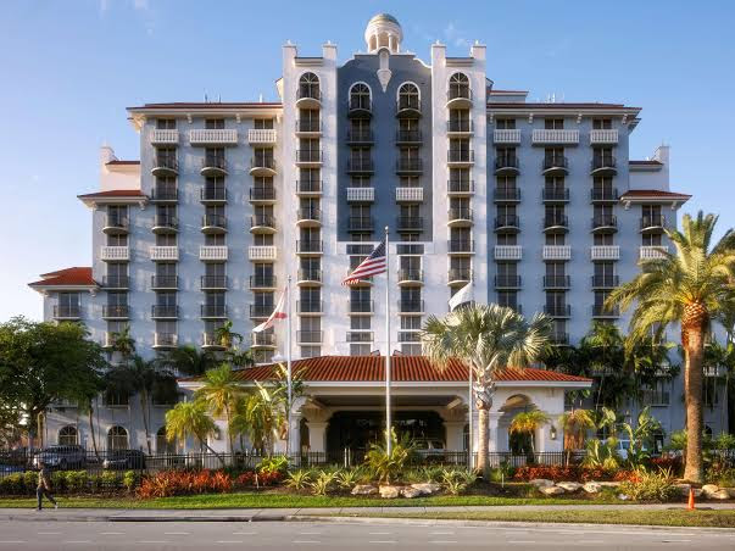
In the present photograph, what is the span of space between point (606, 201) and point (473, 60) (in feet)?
56.7

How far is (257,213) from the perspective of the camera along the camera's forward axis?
69.6 metres

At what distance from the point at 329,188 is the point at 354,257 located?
20.7ft

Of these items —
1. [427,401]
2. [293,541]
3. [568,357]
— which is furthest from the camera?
[568,357]

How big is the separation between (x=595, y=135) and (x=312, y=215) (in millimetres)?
26532

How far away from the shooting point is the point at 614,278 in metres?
69.2

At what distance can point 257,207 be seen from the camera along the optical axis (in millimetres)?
69945

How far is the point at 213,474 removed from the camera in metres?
32.2

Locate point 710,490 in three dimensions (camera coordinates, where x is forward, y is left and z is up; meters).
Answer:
(29.43, -12.89, -8.10)

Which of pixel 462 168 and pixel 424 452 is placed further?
pixel 462 168

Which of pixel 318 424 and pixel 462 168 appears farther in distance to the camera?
pixel 462 168

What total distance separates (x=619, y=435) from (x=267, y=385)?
33.0 metres

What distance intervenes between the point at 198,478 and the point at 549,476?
1437cm

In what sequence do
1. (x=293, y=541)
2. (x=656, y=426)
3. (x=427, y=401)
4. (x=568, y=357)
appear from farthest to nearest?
(x=568, y=357) → (x=427, y=401) → (x=656, y=426) → (x=293, y=541)

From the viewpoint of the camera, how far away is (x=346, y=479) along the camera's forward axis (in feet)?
98.5

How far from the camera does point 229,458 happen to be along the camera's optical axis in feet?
120

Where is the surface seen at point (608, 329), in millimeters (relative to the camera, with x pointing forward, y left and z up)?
(63458, -19574, -4396)

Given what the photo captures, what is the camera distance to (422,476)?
3105 centimetres

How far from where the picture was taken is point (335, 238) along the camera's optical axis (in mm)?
66833

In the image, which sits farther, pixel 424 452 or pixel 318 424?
pixel 318 424

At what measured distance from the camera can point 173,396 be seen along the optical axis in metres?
66.1

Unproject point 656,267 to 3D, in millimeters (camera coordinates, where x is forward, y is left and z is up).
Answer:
(33601, -12411, 342)

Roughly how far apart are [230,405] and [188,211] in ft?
123
